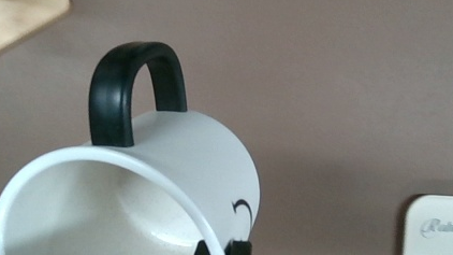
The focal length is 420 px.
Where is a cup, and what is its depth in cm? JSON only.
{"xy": [106, 216], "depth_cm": 20.6}
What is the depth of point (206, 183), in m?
0.15
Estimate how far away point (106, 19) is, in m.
0.53
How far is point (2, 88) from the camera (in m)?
0.51
